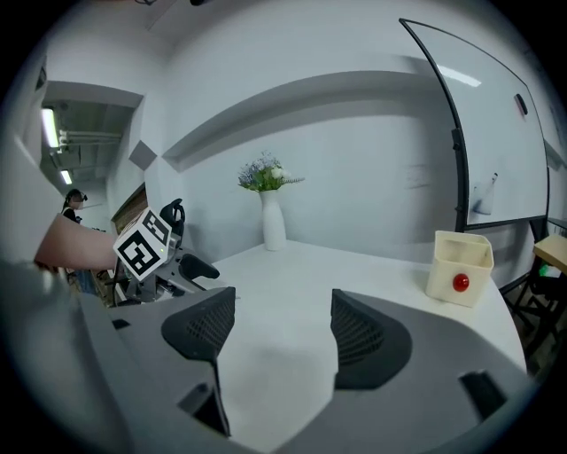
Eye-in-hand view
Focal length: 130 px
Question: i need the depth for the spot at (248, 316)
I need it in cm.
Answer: 22 cm.

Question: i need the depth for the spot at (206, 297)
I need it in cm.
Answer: 7 cm.

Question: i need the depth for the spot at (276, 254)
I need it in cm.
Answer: 49 cm.

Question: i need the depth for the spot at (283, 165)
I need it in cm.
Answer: 67 cm.

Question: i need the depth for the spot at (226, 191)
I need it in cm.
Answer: 83 cm.

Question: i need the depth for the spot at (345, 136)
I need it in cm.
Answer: 54 cm.

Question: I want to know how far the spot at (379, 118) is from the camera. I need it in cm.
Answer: 46 cm.

